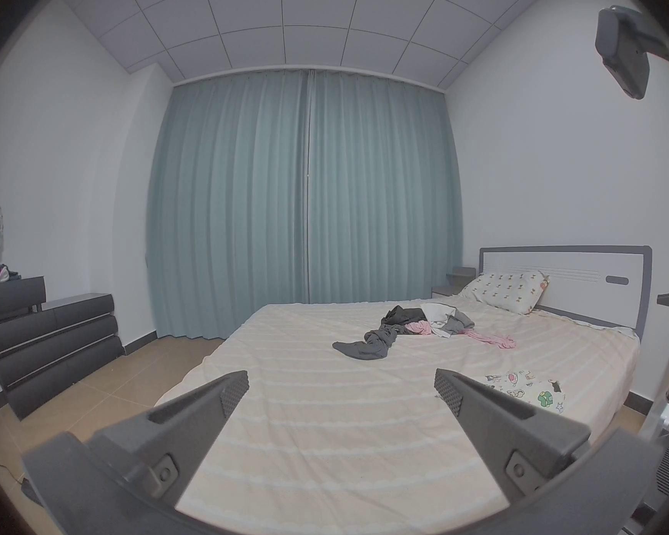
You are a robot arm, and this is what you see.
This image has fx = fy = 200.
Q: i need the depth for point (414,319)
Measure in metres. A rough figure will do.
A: Roughly 0.9 meters from the viewpoint.
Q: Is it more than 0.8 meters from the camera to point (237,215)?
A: Yes
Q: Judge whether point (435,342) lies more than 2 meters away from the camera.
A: No
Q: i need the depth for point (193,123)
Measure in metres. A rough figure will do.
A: I'd say 1.6 meters.
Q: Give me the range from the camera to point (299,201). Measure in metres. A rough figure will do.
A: Point (299,201) sits about 1.8 meters away.
